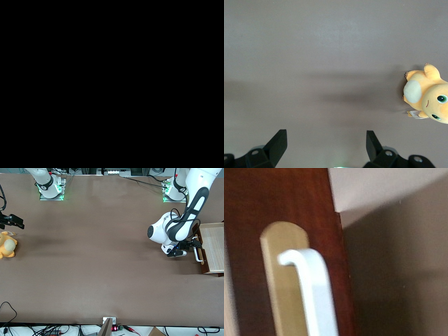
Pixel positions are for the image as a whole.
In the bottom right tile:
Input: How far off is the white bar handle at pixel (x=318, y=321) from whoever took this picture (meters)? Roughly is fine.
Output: 0.15 m
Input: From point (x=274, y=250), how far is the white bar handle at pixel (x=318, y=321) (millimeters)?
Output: 49 mm
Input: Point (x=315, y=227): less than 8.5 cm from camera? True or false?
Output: False
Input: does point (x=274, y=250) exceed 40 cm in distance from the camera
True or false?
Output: False
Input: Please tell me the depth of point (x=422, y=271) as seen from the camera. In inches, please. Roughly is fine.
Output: 11 in
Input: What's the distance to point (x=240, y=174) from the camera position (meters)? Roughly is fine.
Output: 0.18 m
